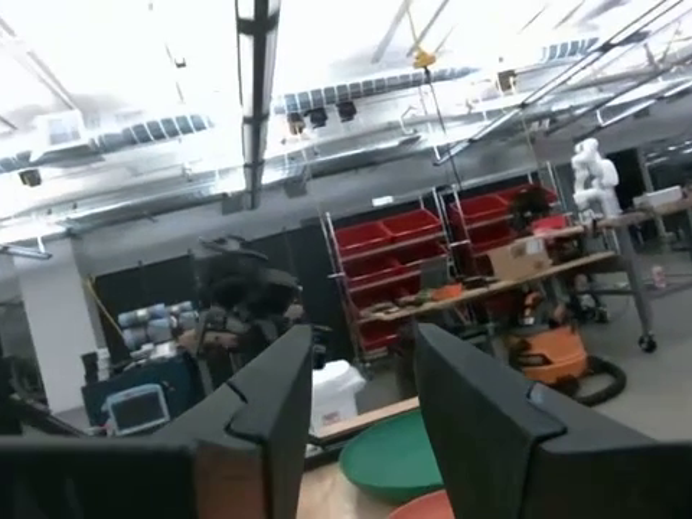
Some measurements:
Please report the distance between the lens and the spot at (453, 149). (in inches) Around 207.1 in.
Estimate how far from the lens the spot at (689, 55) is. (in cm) Depth: 490.8 cm.
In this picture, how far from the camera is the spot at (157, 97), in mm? 3704 mm, roughly.
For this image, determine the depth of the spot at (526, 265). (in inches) About 131.8 in from the camera.
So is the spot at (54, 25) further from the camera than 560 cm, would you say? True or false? false
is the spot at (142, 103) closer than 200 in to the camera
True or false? true
